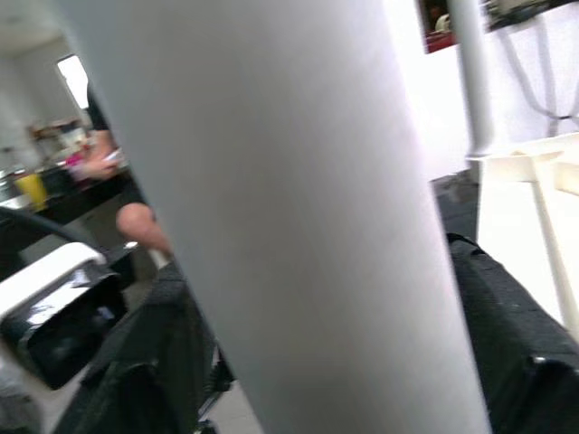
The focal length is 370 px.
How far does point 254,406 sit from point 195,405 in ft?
0.043

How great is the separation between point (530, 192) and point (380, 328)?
1.278 ft

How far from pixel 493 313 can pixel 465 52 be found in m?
0.444

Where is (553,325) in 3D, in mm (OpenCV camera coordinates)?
(44, 18, 62)

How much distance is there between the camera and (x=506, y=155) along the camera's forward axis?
1.363 ft

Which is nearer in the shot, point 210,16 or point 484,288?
point 210,16

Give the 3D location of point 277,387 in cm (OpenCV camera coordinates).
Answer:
(-0.2, 2.9, 6.2)

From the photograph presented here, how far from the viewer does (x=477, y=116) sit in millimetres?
425

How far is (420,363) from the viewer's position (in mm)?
58

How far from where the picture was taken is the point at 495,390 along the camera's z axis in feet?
0.206

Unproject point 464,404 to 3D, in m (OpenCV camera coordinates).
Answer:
(0.030, 0.033, 0.063)

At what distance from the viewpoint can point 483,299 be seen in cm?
6.8

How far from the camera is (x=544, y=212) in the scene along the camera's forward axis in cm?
32.8

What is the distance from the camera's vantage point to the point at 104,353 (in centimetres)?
6.4

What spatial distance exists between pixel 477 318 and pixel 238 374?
0.045 meters

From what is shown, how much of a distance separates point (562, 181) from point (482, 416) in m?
0.388

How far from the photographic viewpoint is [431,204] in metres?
0.060

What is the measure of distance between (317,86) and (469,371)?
55mm

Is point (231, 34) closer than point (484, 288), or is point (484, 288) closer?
point (231, 34)

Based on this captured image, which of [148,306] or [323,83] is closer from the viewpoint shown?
[323,83]

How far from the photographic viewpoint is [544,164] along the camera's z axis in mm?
409
